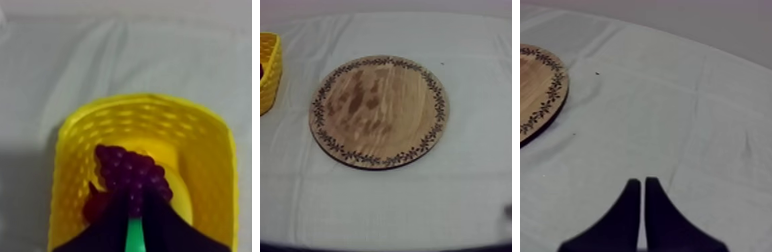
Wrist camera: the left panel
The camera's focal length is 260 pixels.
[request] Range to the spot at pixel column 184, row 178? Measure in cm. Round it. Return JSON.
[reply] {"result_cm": 35}
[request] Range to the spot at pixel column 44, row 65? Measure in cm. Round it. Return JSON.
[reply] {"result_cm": 45}
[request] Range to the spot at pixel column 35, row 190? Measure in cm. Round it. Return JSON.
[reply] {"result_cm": 37}
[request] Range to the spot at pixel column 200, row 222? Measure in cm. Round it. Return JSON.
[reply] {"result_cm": 32}
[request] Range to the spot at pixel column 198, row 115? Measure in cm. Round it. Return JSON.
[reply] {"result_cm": 30}
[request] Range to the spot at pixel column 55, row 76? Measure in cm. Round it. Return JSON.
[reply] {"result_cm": 44}
